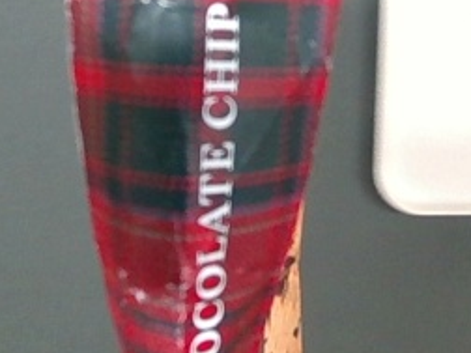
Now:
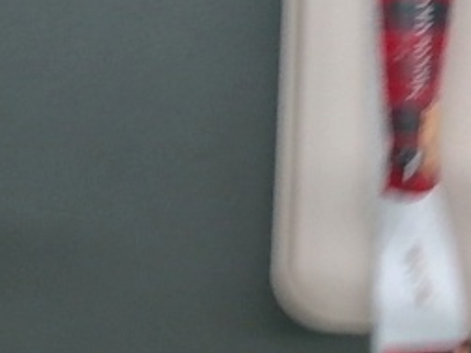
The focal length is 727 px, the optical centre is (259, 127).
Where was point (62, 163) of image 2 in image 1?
hidden
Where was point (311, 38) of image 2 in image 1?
out of view
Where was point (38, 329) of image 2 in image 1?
hidden
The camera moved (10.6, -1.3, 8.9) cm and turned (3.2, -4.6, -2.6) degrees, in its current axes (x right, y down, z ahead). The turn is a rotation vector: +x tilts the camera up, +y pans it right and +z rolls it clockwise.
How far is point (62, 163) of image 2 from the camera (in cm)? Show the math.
Same point in image 1: hidden, so can't triangulate
Depth ≈ 42.0 cm
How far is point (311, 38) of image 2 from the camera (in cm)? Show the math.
Same point in image 1: out of view, so can't triangulate
Depth ≈ 39.6 cm
